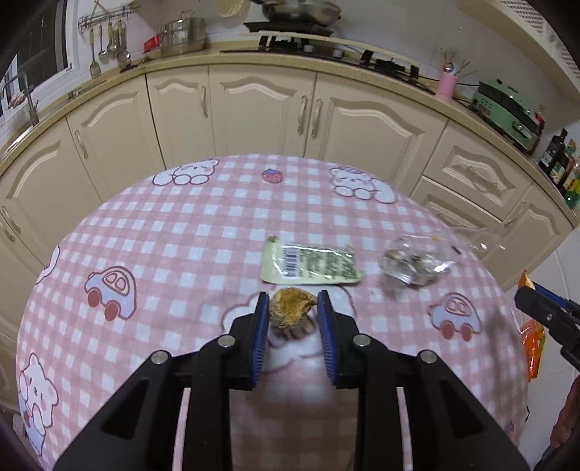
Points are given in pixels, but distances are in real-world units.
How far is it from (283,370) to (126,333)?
0.377 ft

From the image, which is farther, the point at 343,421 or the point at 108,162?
the point at 108,162

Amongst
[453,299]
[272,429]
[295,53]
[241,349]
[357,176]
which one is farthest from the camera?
[295,53]

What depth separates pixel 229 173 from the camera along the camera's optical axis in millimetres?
228

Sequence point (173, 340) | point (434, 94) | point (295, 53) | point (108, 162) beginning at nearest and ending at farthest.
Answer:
point (173, 340), point (434, 94), point (295, 53), point (108, 162)

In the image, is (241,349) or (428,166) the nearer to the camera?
(241,349)

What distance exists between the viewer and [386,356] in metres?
0.064

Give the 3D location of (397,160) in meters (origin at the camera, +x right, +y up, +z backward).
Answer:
(0.334, 0.261, -0.617)

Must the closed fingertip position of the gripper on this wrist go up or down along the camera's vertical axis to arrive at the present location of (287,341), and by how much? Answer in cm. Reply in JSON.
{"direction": "down", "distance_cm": 2.9}

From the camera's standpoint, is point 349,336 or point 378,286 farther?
point 378,286

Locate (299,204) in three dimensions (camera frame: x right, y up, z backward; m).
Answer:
(0.008, 0.036, -0.208)

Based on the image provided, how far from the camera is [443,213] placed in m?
0.670

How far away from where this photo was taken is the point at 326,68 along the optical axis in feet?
1.576

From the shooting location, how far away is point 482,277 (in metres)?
0.176

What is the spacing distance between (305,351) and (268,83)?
732mm

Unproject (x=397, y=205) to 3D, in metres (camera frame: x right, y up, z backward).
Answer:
(0.115, 0.041, -0.222)

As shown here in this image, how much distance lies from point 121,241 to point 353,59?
880mm

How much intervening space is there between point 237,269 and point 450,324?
0.598 feet

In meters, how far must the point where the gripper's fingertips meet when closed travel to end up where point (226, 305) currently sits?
0.047

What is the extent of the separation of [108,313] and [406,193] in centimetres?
81.3

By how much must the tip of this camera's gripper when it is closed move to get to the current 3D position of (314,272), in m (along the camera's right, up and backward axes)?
(0.017, 0.013, -0.034)

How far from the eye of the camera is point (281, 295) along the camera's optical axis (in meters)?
0.114

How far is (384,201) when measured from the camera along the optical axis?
0.734 ft

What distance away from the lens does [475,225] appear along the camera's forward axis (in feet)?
2.076

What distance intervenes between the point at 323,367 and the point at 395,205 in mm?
180

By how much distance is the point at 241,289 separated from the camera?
0.153 meters

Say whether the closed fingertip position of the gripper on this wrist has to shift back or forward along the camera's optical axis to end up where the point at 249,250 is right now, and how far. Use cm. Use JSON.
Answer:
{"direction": "forward", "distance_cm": 4.2}
